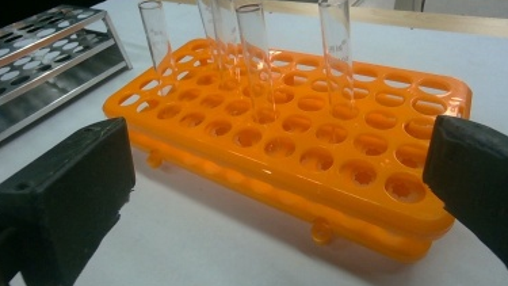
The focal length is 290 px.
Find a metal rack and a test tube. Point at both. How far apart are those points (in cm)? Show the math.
Metal rack: pixel (46, 57), depth: about 31.6 cm
Test tube: pixel (333, 4), depth: about 14.5 cm
Offset in the image plane: about 26.7 cm
Depth offset = 31.6 - 14.5 = 17.1 cm
Distance = sqrt(offset in the image plane^2 + depth offset^2) = sqrt(26.7^2 + 17.1^2) = 31.7 cm
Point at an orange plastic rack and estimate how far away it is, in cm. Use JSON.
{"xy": [332, 168], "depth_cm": 15.3}
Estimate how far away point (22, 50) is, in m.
0.276
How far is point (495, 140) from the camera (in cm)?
6.8
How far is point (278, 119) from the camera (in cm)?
18.7
